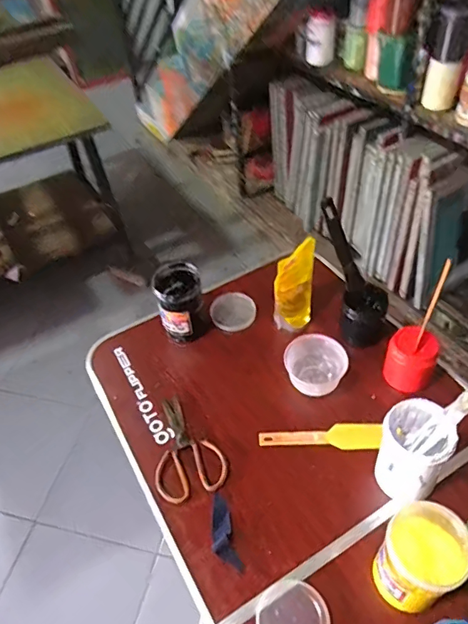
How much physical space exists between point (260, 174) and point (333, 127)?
0.895 meters

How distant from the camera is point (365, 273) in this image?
1.888 meters

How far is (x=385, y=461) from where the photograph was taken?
2.331 ft

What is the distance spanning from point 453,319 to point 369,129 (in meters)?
0.757

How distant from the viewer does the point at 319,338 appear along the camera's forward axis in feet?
2.923

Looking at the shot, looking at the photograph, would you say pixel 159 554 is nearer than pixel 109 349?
No

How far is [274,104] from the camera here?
200.0 centimetres

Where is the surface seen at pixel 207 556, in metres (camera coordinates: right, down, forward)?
(-0.040, 0.370, 0.717)

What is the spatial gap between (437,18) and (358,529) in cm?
133.1

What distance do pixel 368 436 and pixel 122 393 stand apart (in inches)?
18.17

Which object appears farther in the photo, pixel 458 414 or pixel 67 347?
pixel 67 347

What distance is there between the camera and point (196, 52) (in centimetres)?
206.6

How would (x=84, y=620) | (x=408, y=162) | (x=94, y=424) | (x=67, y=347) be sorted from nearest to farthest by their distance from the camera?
(x=84, y=620)
(x=408, y=162)
(x=94, y=424)
(x=67, y=347)

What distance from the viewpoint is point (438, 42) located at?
133.6 centimetres

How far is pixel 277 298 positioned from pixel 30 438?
1.197 m

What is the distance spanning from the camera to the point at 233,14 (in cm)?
174.7

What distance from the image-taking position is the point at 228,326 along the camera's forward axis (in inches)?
40.28

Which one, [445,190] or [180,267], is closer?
[180,267]

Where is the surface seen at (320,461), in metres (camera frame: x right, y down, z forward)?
(0.146, 0.254, 0.803)

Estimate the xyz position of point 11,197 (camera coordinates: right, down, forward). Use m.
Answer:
(-1.037, -0.535, 2.210)

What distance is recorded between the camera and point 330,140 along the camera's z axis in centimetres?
175.1

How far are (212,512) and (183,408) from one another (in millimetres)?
201

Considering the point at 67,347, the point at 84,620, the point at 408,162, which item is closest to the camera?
the point at 84,620
